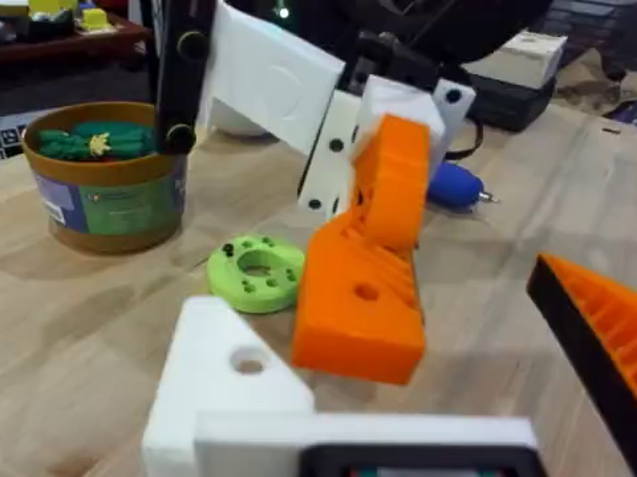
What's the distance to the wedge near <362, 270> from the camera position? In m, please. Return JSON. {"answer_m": 0.164}
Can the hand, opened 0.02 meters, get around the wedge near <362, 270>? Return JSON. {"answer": false}
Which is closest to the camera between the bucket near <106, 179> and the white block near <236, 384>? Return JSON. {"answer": "white block"}
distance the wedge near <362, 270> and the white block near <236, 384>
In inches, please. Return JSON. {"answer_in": 2.4}
